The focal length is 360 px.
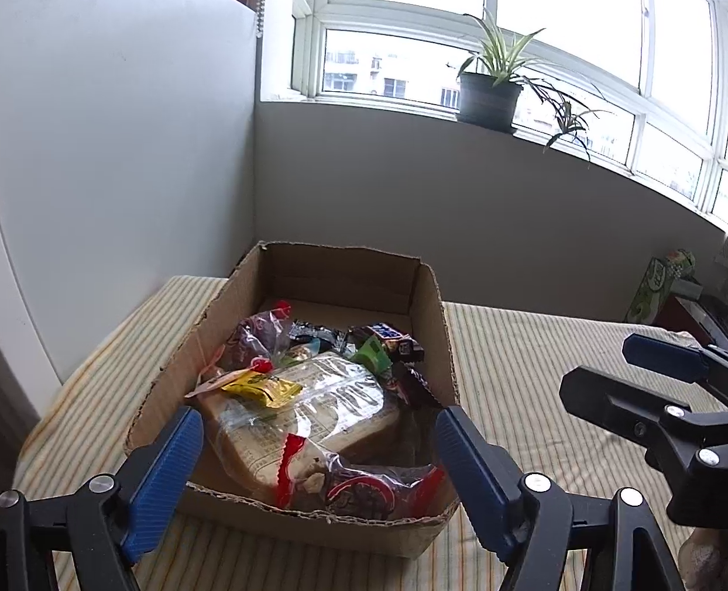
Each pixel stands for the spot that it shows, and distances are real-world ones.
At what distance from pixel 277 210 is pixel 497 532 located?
76.0 cm

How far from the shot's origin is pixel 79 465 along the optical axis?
163mm

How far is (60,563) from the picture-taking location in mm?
103

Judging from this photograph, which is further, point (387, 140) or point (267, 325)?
point (387, 140)

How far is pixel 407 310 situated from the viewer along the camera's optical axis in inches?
14.13

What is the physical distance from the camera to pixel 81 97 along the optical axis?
18.1 centimetres

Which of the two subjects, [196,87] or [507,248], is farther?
[507,248]

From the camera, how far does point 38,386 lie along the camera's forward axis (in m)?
0.170

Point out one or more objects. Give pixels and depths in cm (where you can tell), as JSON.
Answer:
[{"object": "cardboard box", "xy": [429, 300], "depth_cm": 30.3}, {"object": "red-trimmed packet", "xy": [356, 490], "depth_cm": 14.8}, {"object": "large clear-wrapped loaf", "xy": [309, 411]}, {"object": "yellow packet", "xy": [262, 390], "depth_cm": 18.8}]

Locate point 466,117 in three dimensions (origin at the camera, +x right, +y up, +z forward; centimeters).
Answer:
(23.0, 38.3, 69.1)

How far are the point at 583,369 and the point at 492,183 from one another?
27.69 inches

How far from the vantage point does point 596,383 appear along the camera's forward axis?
4.00 inches

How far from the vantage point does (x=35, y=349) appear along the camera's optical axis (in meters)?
0.169

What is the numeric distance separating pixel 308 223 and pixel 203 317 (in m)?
0.567

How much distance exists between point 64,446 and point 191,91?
1.370 ft

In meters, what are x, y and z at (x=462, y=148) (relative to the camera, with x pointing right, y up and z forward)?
(0.209, 0.305, 0.688)

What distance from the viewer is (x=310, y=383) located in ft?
0.706

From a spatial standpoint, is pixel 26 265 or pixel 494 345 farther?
pixel 494 345
